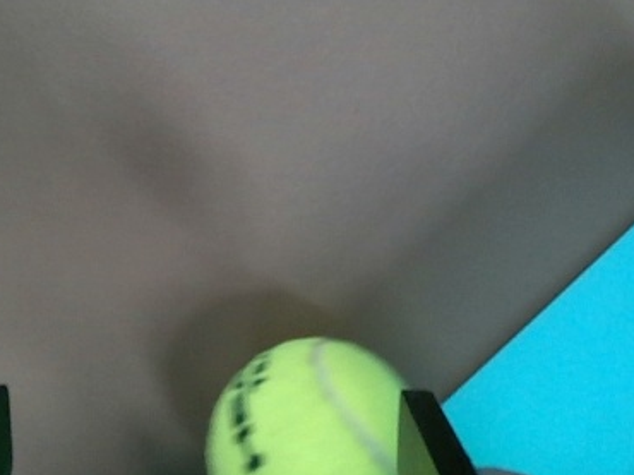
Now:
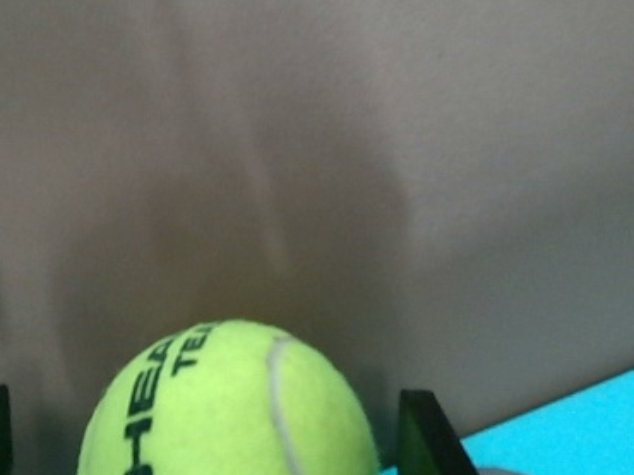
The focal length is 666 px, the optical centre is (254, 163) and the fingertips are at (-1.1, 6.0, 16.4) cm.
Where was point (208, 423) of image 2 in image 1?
[286, 414]
